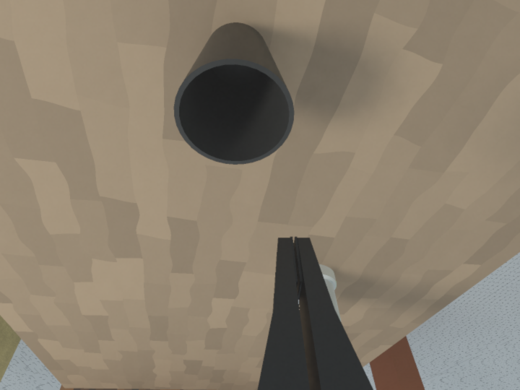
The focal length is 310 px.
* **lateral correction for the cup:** Left
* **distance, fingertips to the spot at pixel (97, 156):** 0.27 m
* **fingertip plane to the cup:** 0.16 m
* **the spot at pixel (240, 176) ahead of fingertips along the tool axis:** 0.19 m
